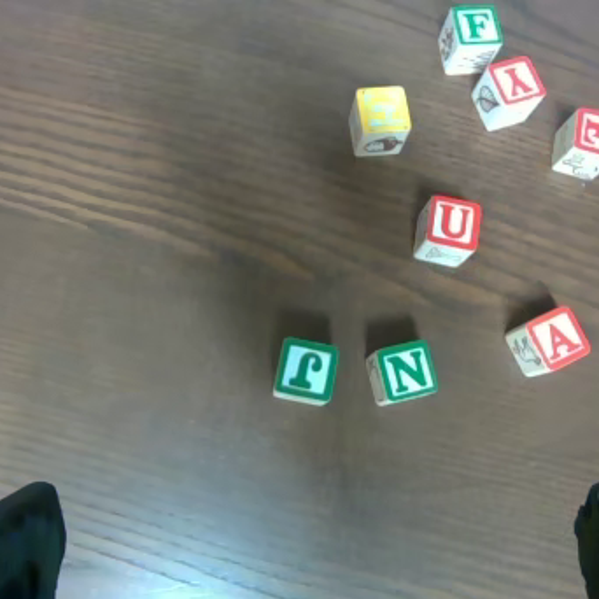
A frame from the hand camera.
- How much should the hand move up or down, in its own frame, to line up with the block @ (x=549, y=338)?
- down 8.1 centimeters
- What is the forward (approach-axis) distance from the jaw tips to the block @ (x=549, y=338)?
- 21.3 centimeters
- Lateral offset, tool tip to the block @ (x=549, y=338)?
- right 13.3 centimeters
